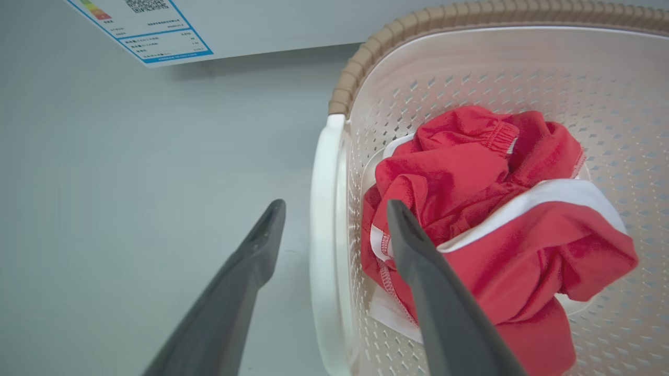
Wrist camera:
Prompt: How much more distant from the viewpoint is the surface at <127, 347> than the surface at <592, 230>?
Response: About 10.4cm.

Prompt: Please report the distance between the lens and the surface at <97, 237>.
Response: Looks like 26.0cm.

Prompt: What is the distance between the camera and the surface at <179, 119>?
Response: 28.8cm from the camera.

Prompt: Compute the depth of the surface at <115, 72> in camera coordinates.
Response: Looks like 29.6cm.

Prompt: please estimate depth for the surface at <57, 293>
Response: Roughly 24.6cm from the viewpoint.

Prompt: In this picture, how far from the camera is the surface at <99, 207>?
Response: Maybe 26.6cm.

